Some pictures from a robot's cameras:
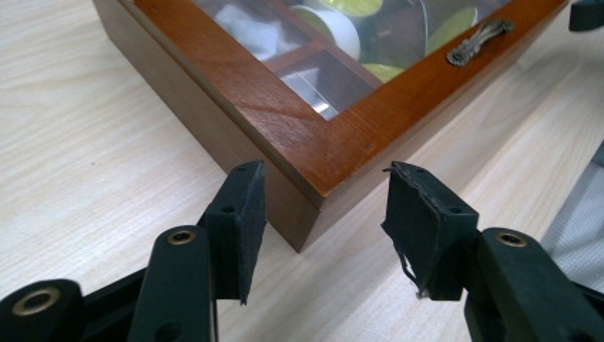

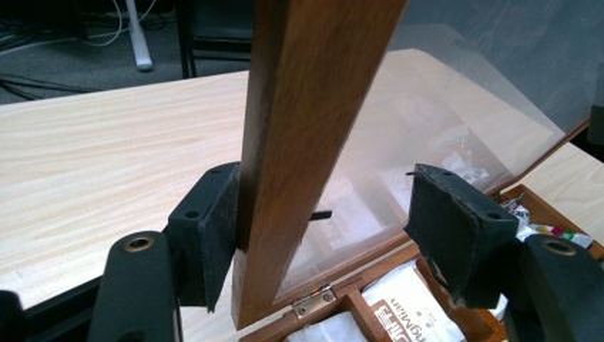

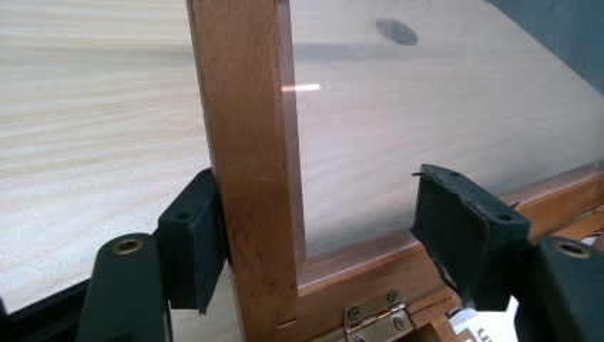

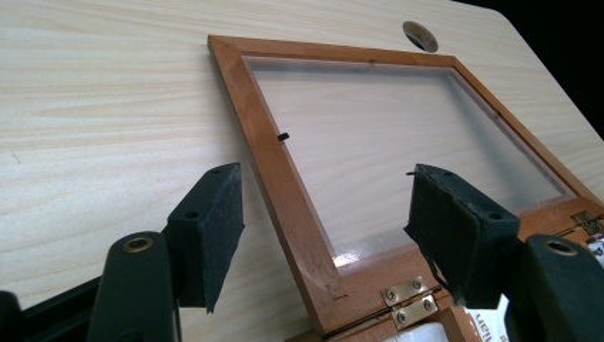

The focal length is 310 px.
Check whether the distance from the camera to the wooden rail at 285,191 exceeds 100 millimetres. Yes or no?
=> Yes
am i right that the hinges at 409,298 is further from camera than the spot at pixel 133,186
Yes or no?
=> No
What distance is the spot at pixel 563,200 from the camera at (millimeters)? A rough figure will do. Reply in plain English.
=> 224 millimetres from the camera.
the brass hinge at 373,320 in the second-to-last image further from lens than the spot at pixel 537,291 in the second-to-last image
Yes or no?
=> Yes
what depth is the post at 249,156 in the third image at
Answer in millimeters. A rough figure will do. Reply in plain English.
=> 74 millimetres, roughly.
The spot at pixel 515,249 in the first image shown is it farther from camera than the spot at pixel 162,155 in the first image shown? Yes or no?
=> No
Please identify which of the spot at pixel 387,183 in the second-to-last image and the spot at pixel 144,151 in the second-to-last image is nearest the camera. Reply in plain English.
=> the spot at pixel 144,151 in the second-to-last image
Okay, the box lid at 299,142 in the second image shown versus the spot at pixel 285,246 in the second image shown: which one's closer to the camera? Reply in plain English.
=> The box lid at 299,142 in the second image shown is in front.
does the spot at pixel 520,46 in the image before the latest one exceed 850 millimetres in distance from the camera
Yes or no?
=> No
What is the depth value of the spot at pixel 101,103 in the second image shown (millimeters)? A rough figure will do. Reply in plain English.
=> Maybe 332 millimetres.
